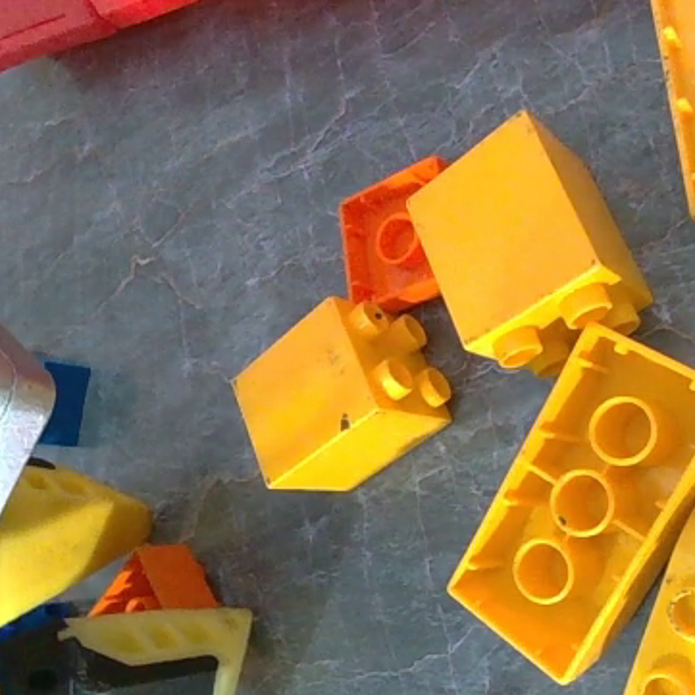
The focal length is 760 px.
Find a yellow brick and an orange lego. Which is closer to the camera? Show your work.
Yellow brick: pixel (343, 395), depth ≈ 17.1 cm
Orange lego: pixel (389, 274), depth ≈ 19.5 cm
Compare the depths: 17.1 < 19.5
Closer: yellow brick
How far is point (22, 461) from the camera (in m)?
0.157
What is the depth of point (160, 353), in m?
0.266
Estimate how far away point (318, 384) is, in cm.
17.6
